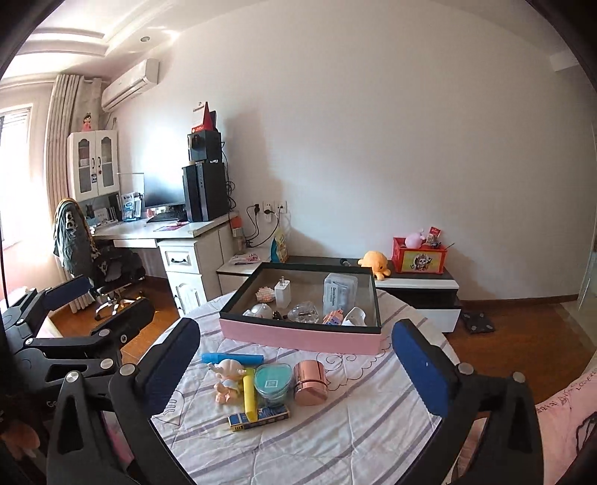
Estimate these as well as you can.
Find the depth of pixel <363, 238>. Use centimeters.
150.5 cm

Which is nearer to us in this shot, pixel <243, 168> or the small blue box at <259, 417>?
the small blue box at <259, 417>

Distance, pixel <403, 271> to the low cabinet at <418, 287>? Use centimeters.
18.6 cm

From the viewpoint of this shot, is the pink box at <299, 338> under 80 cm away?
yes

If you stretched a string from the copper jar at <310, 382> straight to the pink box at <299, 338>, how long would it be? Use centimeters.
10.6 cm

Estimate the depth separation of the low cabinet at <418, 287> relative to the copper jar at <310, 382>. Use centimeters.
86.8 cm

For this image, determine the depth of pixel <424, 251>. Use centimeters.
122.4 cm

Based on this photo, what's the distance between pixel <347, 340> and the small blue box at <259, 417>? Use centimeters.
18.2 cm

